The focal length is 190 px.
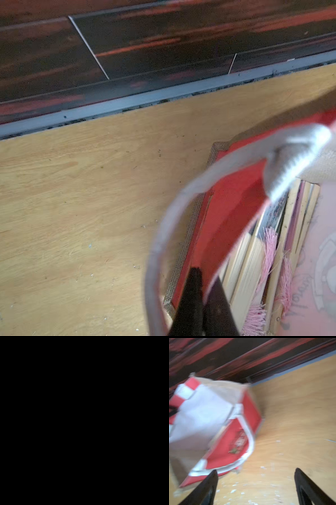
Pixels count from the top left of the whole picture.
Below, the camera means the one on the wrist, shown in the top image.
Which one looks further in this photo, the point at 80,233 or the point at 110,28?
the point at 80,233

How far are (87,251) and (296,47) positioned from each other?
49.1 cm

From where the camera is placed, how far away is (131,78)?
1.053 feet

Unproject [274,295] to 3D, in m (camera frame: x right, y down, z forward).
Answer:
(0.147, 0.165, 0.237)

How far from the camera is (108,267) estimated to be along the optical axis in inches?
12.46

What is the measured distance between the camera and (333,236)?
8.22 inches

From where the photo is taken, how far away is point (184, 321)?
0.060 meters

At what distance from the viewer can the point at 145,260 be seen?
1.027 ft

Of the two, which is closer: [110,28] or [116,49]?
[110,28]

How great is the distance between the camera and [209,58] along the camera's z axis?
12.08 inches

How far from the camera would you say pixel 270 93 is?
1.145 ft

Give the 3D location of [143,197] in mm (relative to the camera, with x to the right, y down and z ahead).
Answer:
(-38, 47, 331)

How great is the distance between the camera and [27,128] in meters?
0.372

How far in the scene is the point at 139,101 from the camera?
0.366 metres

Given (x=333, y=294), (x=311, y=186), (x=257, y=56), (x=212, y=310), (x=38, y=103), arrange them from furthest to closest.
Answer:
(x=38, y=103) > (x=257, y=56) > (x=311, y=186) > (x=333, y=294) > (x=212, y=310)

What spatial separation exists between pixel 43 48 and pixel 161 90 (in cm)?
17.6

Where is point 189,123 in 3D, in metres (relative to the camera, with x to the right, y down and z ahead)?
(0.043, -0.077, 0.349)

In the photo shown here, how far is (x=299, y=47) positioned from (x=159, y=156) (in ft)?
1.062

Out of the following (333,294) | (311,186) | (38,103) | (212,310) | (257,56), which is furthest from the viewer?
(38,103)

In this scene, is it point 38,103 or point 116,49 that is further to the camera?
point 38,103

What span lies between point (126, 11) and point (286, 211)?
301 mm

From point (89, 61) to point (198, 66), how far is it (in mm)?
165

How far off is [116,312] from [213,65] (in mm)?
408
